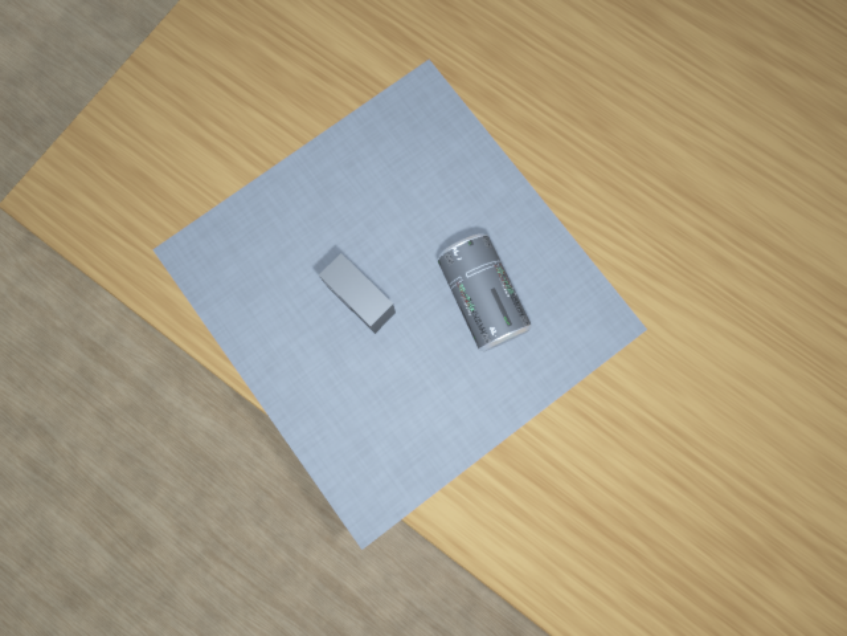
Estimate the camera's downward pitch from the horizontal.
roughly 81°

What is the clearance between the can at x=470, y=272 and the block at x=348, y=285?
roughly 2.7 inches

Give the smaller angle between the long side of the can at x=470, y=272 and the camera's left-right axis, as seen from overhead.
roughly 66°

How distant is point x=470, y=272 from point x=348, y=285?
roughly 5.3 inches

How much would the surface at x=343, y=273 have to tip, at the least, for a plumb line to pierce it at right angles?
roughly 0°

